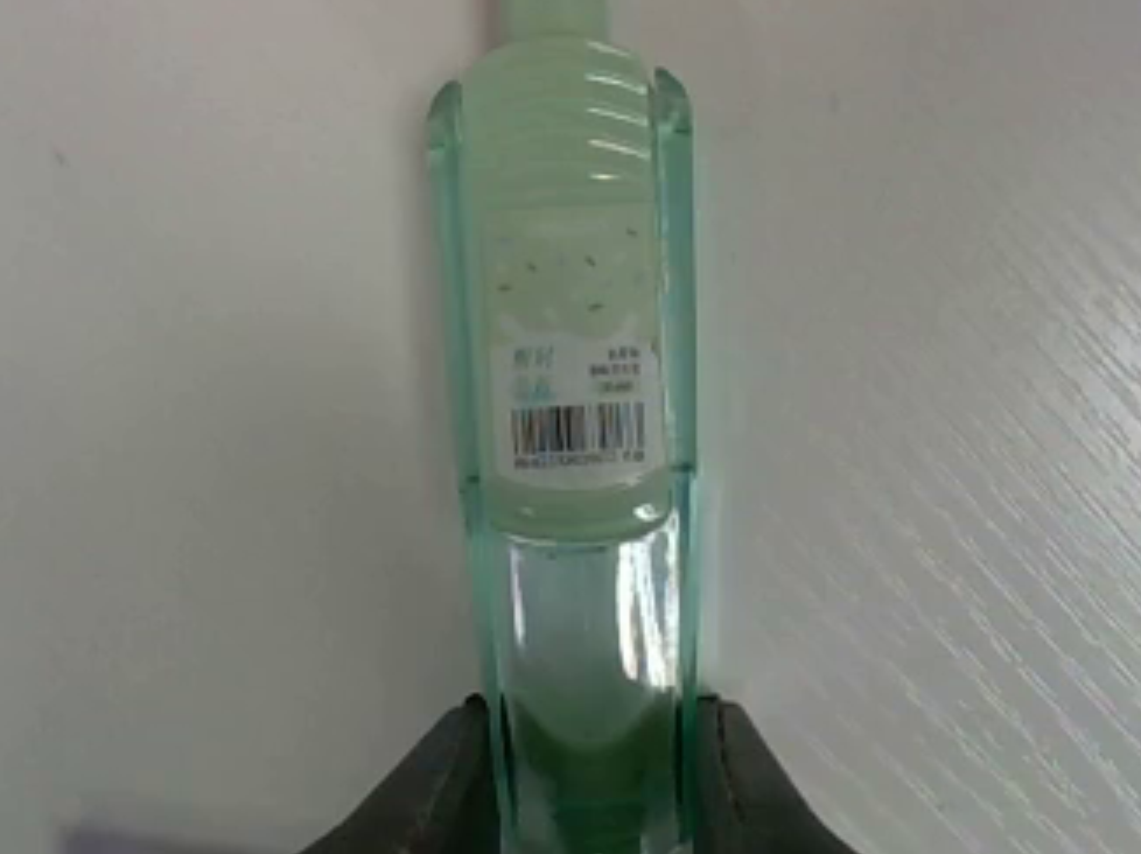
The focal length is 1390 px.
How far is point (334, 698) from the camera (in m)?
0.153
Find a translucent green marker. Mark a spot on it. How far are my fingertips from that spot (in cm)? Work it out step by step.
Where the fingertips would meet: pixel (598, 736), depth ≈ 14.9 cm
Translucent green marker: pixel (558, 141), depth ≈ 13.3 cm
Forward = object depth - fingertip depth = 13.3 - 14.9 = -1.6 cm
Right of the fingertips ≈ -0.3 cm
Down from the fingertips ≈ -5.9 cm
Distance = √(forward² + right² + down²) = √((-1.6)² + (-0.3)² + (-5.9)²) = 6.1 cm
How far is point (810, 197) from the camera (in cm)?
14.3
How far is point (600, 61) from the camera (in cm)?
13.3
